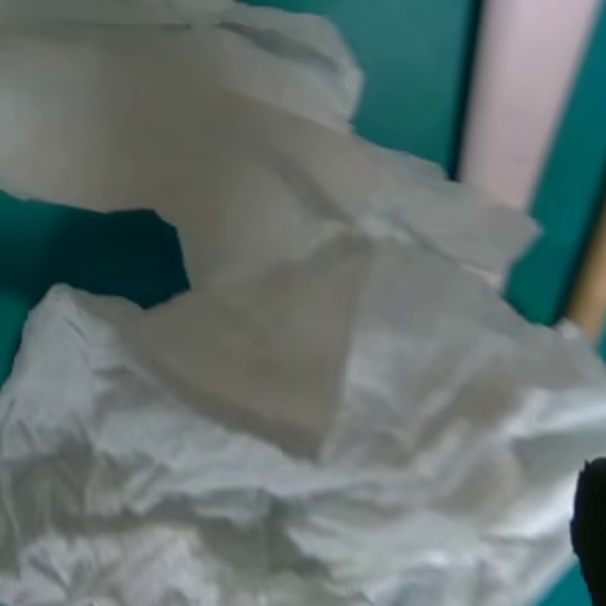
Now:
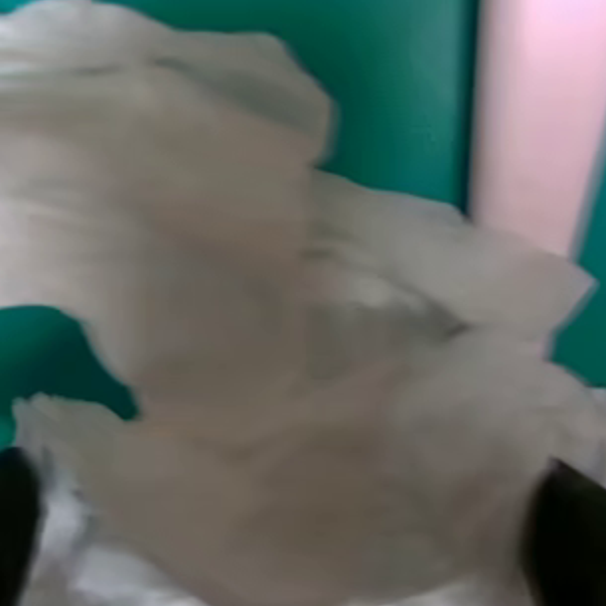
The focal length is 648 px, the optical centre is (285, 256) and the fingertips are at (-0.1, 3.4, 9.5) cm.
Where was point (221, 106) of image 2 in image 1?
[275, 66]
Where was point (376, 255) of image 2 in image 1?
[384, 198]
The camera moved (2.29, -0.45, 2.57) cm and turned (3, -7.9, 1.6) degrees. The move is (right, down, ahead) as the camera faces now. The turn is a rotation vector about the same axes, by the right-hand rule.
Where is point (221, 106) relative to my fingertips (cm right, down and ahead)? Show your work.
In image 1: (275, 66)
Lens distortion: small
With the camera's turn undone = (275, 66) rotated by (-3, 7.9, -1.6) degrees = (359, 100)
Shift in x = 359 - 221 = 138 px
Pixels from centre = 359 - 285 = 74 px
Depth = (focal length · move right - pixels from centre · move ahead) / shift = (648 · 2.29 - 74 · 2.57) / 138 = (1483.92 - 190.18) / 138 = 1293.74 / 138 = 9.4 cm
Right of the camera = (x - centre x) · depth / focal length = (221 - 285) · 9.4 / 648 = -0.9 cm
Down from the camera = (y - centre y) · depth / focal length = (106 - 256) · 9.4 / 648 = -2.2 cm
Offset = (right, down, depth) - fingertips = (-0.9, -2.2, 9.4) - (-0.1, 3.4, 9.5) = (-0.8, -5.6, -0.1) cm
Is that point where the fingertips would close? no
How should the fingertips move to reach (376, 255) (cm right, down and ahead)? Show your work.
In image 1: (384, 198)
Lens distortion: small
With the camera's turn undone = (384, 198) rotated by (-3, 7.9, -1.6) degrees = (476, 227)
Shift in x = 476 - 376 = 100 px
Pixels from centre = 476 - 285 = 191 px
Depth = (focal length · move right - pixels from centre · move ahead) / shift = (648 · 2.29 - 191 · 2.57) / 100 = (1483.92 - 490.87) / 100 = 993.05 / 100 = 9.9 cm
Right of the camera = (x - centre x) · depth / focal length = (376 - 285) · 9.9 / 648 = 1.4 cm
Down from the camera = (y - centre y) · depth / focal length = (255 - 256) · 9.9 / 648 = 0.0 cm
Offset = (right, down, depth) - fingertips = (1.4, 0.0, 9.9) - (-0.1, 3.4, 9.5) = (1.5, -3.4, 0.4) cm
Is that point where the fingertips would close? no
